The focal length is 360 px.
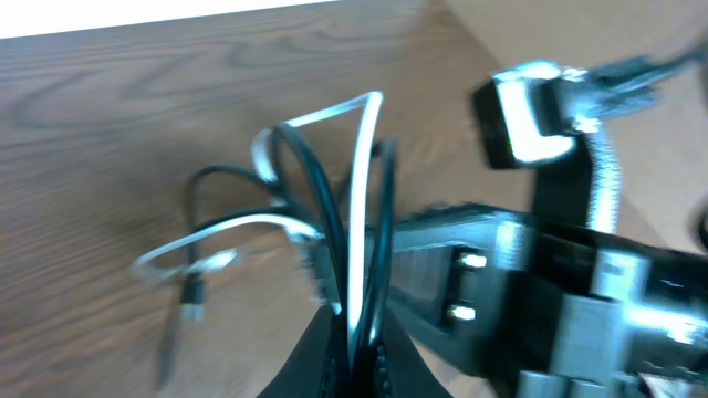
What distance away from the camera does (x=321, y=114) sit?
1.646 ft

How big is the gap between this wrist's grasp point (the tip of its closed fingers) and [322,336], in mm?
22

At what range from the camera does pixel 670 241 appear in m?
0.692

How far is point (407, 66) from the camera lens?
0.639m

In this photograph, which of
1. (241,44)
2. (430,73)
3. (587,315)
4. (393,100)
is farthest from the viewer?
(430,73)

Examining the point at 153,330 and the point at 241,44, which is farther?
the point at 241,44

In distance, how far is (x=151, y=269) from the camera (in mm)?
329

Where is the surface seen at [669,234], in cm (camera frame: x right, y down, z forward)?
(60.5, 6.8, 68.7)

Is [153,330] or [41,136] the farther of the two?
[41,136]

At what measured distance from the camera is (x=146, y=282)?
32.2 centimetres

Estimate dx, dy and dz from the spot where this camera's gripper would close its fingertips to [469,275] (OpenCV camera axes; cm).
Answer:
(4.2, -0.6, 3.6)

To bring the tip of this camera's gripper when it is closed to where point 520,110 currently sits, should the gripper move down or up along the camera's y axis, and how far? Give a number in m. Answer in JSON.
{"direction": "up", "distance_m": 0.069}

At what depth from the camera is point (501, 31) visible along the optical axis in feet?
2.460

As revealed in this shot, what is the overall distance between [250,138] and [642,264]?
40.5 cm

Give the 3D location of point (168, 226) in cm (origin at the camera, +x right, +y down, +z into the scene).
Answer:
(-18.6, 2.6, 35.3)

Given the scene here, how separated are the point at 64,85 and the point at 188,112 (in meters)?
0.122

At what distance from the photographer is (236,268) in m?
0.359

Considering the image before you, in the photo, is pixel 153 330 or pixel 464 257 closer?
pixel 464 257

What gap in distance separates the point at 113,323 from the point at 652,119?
0.841 m

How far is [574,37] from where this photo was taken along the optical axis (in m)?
0.662

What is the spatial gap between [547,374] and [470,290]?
35 millimetres

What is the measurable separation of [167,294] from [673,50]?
80.0 centimetres

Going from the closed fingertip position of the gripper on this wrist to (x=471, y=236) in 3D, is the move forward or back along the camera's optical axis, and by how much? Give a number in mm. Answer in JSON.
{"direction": "forward", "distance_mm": 36}

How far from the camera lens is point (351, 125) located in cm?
51.6

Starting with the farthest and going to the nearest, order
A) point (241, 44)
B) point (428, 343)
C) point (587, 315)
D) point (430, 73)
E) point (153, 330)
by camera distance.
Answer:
point (430, 73)
point (241, 44)
point (153, 330)
point (428, 343)
point (587, 315)

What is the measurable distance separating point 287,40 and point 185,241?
13.88 inches

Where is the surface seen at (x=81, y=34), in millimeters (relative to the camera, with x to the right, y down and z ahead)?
(-322, -193, 415)
